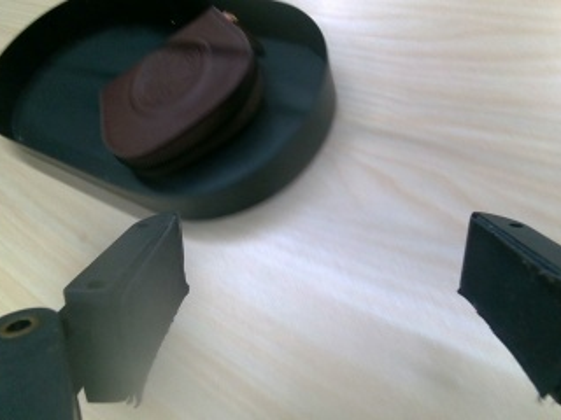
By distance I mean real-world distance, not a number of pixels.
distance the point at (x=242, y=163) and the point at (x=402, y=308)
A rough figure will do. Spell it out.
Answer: Twelve centimetres
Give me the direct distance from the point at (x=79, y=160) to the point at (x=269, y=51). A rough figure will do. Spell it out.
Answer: Fifteen centimetres
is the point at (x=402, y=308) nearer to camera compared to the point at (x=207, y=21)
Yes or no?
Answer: Yes
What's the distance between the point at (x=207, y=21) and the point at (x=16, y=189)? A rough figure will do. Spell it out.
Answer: Eighteen centimetres
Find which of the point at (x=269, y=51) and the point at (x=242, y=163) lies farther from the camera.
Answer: The point at (x=269, y=51)
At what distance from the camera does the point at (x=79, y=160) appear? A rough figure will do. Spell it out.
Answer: Twenty-seven centimetres
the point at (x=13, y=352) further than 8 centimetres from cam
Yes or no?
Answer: No
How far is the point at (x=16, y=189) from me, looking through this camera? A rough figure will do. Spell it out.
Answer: Twenty-eight centimetres
